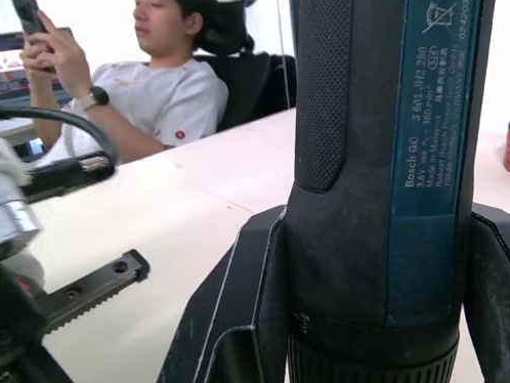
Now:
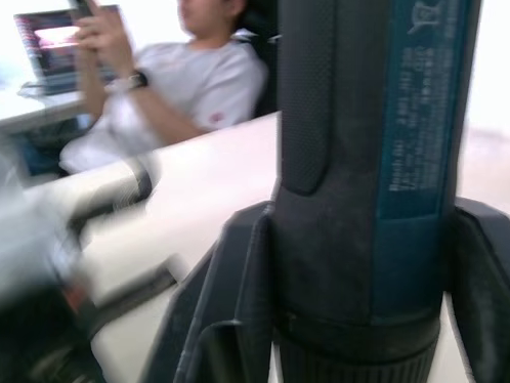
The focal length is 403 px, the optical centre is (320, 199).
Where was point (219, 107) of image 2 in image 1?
[183, 123]
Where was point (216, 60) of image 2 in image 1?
[177, 78]
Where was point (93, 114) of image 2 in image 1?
[48, 138]
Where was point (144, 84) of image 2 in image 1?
[104, 102]
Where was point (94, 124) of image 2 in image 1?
[50, 147]
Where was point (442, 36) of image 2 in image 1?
on the gripper
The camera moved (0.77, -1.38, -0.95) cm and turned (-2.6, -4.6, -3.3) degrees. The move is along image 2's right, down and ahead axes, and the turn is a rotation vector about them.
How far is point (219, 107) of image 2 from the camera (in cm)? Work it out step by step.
Same point in image 1: (183, 123)
Lens distortion: small
With the camera's turn undone = (183, 123) rotated by (2.6, 4.6, 3.3) degrees = (222, 99)
Disparity in y = 99 - 107 = -8 px, too small to triangulate
Estimated depth ≈ 93.1 cm
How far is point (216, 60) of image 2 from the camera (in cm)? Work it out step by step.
Same point in image 1: (177, 78)
Lens distortion: small
With the camera's turn undone = (177, 78) rotated by (2.6, 4.6, 3.3) degrees = (218, 54)
Disparity in y = 54 - 60 = -6 px, too small to triangulate
Estimated depth ≈ 99.3 cm
